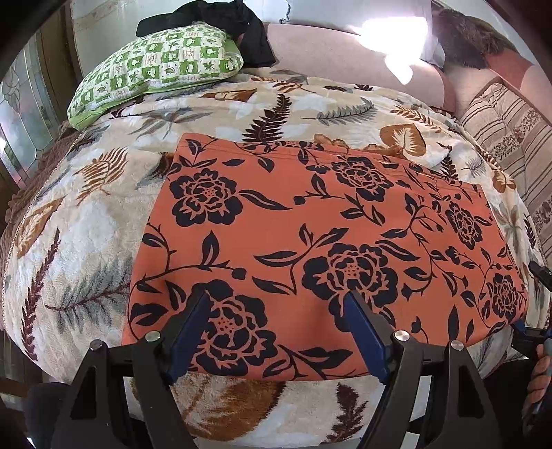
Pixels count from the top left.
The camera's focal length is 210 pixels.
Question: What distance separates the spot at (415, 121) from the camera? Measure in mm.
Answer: 399

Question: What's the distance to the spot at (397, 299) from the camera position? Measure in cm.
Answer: 13.9

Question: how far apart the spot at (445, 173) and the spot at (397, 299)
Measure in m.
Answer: 0.333

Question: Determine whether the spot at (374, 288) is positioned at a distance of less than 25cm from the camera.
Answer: yes

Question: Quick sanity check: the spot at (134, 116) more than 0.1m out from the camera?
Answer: yes

